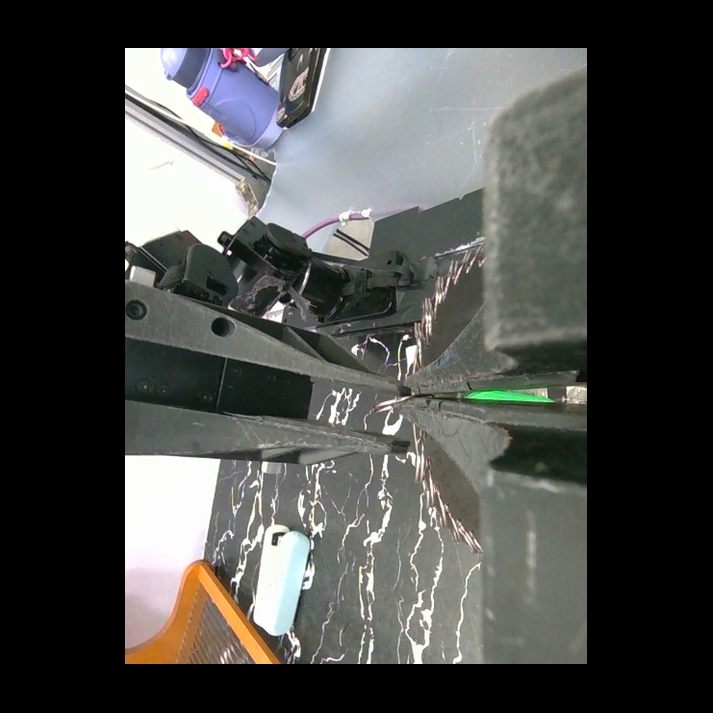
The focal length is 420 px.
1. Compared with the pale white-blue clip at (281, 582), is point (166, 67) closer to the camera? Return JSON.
{"answer": false}
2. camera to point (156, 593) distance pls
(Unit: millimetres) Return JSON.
{"answer_mm": 587}
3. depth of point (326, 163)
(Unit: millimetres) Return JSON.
{"answer_mm": 610}
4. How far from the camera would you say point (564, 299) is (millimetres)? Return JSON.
{"answer_mm": 30}
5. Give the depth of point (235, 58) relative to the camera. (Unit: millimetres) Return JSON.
{"answer_mm": 671}
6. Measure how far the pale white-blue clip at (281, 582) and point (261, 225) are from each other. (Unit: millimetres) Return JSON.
{"answer_mm": 361}
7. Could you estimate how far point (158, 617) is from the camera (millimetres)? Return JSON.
{"answer_mm": 587}
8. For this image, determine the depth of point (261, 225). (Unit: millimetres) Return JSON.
{"answer_mm": 414}
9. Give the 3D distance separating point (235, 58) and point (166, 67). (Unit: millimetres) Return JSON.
{"answer_mm": 104}
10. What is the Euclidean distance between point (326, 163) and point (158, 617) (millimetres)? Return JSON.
{"answer_mm": 709}
